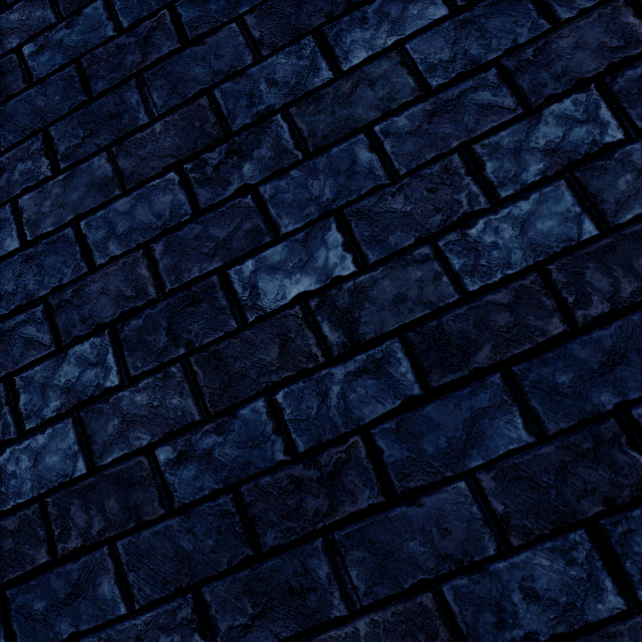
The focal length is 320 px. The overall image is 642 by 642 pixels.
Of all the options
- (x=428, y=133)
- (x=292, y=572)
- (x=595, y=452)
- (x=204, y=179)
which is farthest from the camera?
(x=204, y=179)

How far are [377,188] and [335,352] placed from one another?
18.5 inches

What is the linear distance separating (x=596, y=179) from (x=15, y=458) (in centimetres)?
178

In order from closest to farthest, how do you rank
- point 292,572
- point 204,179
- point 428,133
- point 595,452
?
point 595,452
point 292,572
point 428,133
point 204,179

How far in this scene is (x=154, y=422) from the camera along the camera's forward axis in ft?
2.95

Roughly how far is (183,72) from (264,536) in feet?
4.60

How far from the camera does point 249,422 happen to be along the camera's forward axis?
33.9 inches

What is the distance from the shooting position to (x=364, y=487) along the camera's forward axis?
2.61 feet

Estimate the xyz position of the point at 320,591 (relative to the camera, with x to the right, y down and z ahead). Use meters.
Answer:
(0.00, 0.66, 0.78)

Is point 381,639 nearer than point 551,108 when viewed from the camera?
Yes

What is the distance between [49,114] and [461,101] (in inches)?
52.7

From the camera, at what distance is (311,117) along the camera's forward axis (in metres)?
0.95

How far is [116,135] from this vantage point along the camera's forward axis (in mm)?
1045

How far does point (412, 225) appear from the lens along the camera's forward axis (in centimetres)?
86

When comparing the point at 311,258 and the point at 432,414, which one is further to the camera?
the point at 311,258

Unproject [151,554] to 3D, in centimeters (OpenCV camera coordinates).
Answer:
(-45, 62, 85)

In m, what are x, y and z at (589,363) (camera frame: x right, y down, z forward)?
(0.63, 0.10, 0.76)

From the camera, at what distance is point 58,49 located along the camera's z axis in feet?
3.71

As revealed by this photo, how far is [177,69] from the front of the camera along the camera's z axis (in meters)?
1.04

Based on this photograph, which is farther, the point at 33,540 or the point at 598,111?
the point at 33,540

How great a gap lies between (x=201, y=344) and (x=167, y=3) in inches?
45.9

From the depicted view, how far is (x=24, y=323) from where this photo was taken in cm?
101

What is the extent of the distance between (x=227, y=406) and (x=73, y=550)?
0.59 metres
